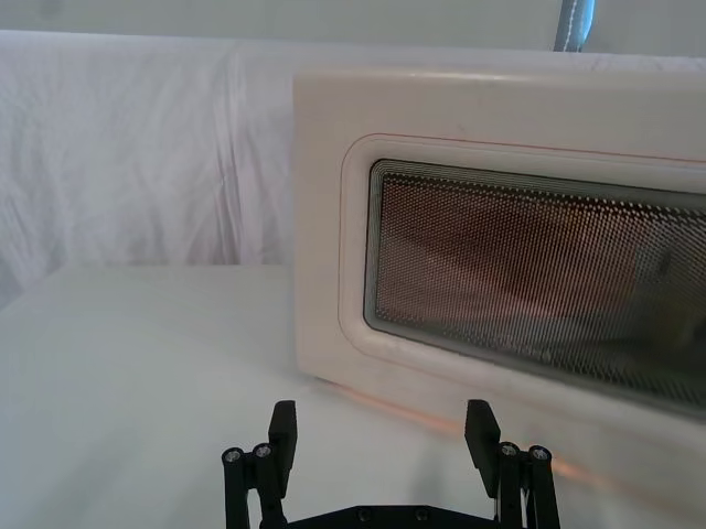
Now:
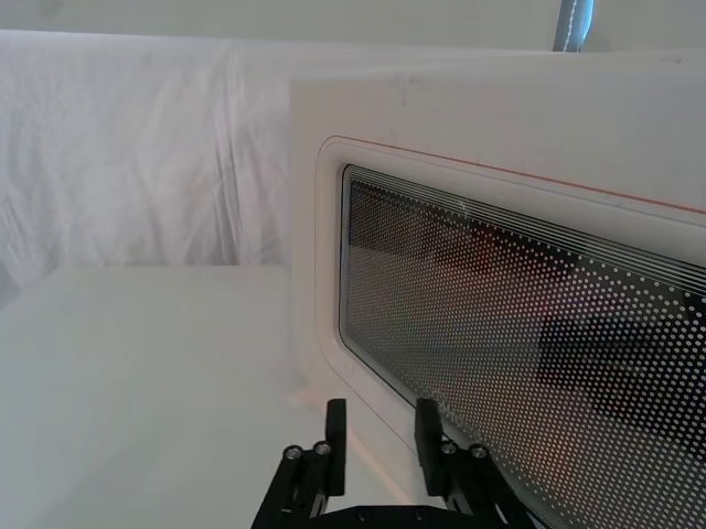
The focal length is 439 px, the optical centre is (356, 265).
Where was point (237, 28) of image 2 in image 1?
[238, 28]
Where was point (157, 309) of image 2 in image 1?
[159, 308]
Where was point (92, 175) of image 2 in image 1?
[93, 175]
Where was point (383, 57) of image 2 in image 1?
[384, 58]
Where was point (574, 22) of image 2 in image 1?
[574, 22]
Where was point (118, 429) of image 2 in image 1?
[121, 428]
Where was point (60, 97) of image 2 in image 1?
[61, 97]
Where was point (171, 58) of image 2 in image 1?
[173, 59]
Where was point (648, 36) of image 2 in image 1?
[648, 36]
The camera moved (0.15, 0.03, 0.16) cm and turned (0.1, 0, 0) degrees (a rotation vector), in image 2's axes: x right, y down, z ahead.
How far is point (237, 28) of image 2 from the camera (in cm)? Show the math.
In image 1: (238, 28)
Lens distortion: small
With the camera's turn undone = (238, 28) rotated by (-0.1, 0, 0) degrees = (238, 29)
Parallax in x = 238 − 237 = 1 px, too small to triangulate
Depth by eye ≈ 77.5 cm
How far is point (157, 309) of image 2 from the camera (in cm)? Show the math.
In image 1: (159, 308)
Lens distortion: small
With the camera's turn undone = (159, 308) rotated by (-0.1, 0, 0) degrees = (159, 309)
Parallax in x = 159 − 157 = 2 px, too small to triangulate
Depth by eye ≈ 50.0 cm
